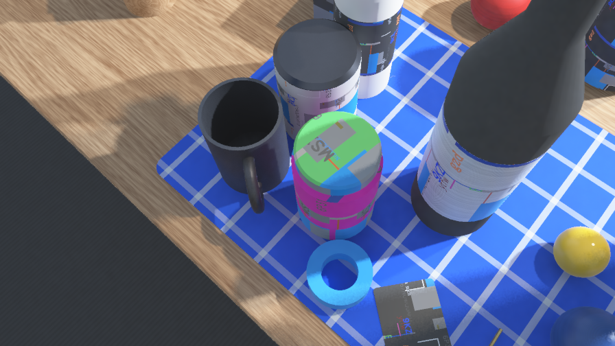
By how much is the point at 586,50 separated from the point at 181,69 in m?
0.416

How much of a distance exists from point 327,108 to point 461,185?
0.430 ft

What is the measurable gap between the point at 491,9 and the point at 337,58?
0.211 meters

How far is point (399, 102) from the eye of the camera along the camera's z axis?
1.714 feet

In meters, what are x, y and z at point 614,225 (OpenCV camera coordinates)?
(0.279, 0.048, 0.460)

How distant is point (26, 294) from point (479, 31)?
1.030m

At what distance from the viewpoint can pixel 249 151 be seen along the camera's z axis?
0.406 m

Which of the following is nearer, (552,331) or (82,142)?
(552,331)

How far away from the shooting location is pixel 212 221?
1.559ft

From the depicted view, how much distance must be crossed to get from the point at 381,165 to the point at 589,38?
272 mm

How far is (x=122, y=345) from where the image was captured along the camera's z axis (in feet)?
3.368

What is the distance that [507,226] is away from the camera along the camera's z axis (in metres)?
0.463

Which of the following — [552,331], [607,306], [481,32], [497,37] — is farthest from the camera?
[481,32]

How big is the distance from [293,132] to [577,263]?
270mm

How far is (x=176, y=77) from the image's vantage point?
1.799 feet

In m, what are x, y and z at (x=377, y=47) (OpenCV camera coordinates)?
(0.062, -0.112, 0.452)

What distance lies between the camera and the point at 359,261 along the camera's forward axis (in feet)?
1.426

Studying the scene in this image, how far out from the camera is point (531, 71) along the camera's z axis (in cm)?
26.6

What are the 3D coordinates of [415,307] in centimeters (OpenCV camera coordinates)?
(9.3, 11.5, 43.5)

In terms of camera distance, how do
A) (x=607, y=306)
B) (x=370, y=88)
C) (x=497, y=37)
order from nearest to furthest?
(x=497, y=37) → (x=607, y=306) → (x=370, y=88)

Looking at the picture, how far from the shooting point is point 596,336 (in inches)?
14.50

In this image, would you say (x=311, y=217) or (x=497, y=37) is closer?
(x=497, y=37)
